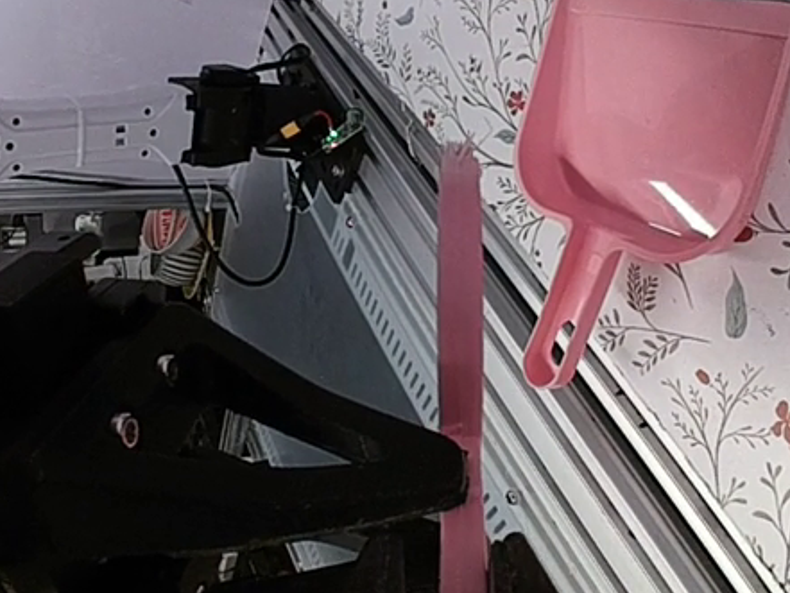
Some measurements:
Is the horizontal gap from the pink dustpan to the left edge bigger than half the image width?
=> Yes.
Looking at this photo directly, which side of the picture is the handle on, right or left?
=> Right.
If the image gets a direction arrow showing which way the gripper must move to reach the handle, does it point right or left?
=> Right.
